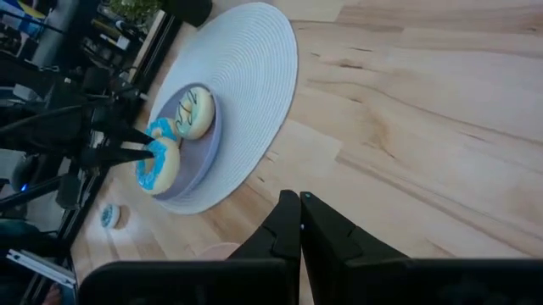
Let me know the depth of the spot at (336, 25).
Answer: approximately 33.3 cm
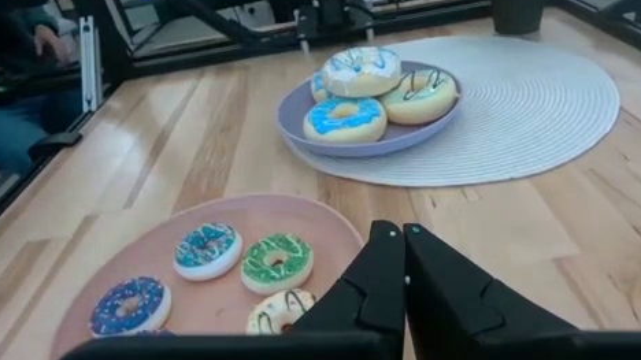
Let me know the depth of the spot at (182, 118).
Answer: approximately 58.4 cm
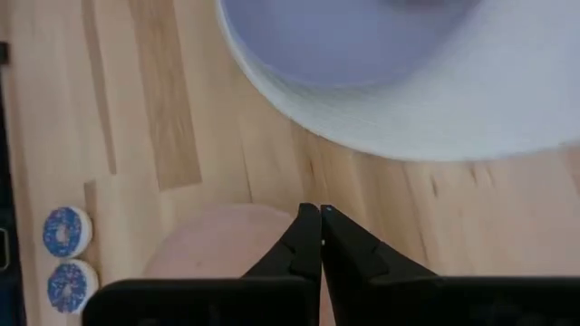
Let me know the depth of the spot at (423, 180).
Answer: approximately 21.0 cm
